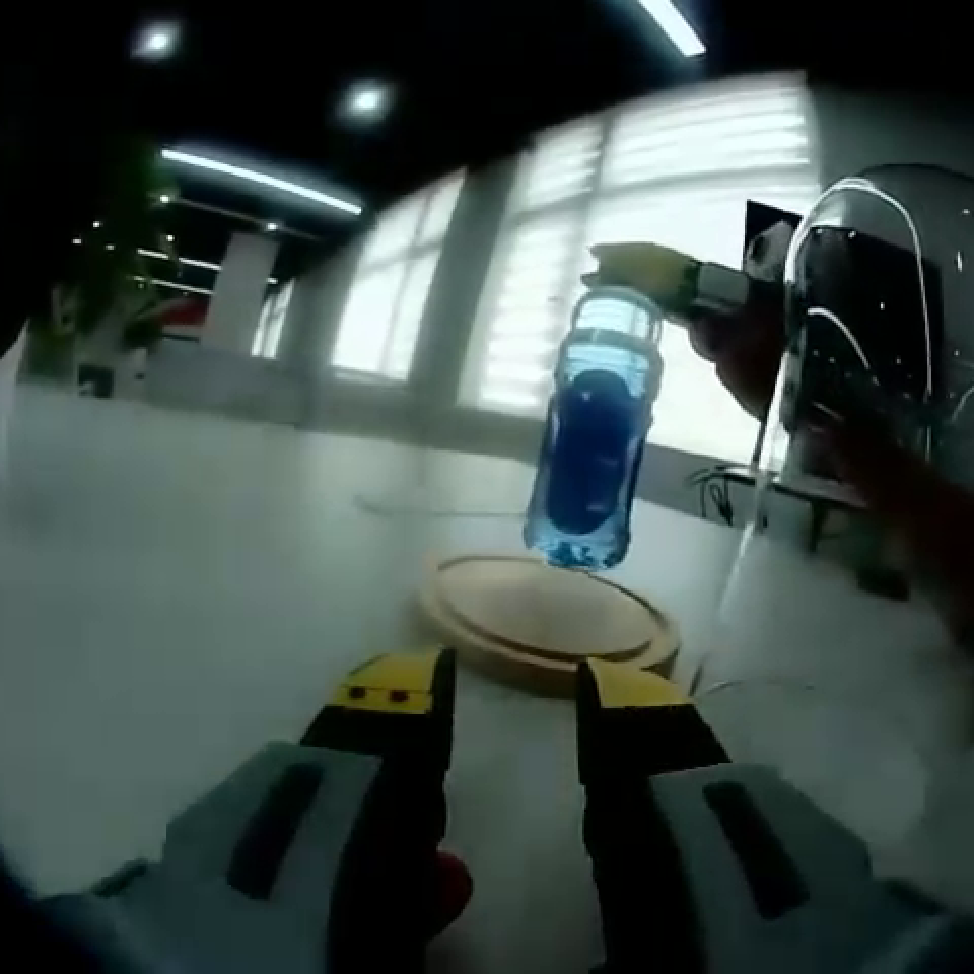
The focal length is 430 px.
Prompt: Along the camera's axes, how far is it from the round wooden board seen at 520,617 to the bottle seen at 611,364 in each of left/right, up/down and forward/back?
A. right 0.053 m, up 0.145 m, forward 0.015 m B. right 0.053 m, down 0.145 m, forward 0.015 m C. left 0.053 m, up 0.145 m, forward 0.015 m D. left 0.053 m, down 0.145 m, forward 0.015 m
Response: A

Prompt: Is the width of the bottle shorter than 0.095 m?
A. No B. Yes
Response: B

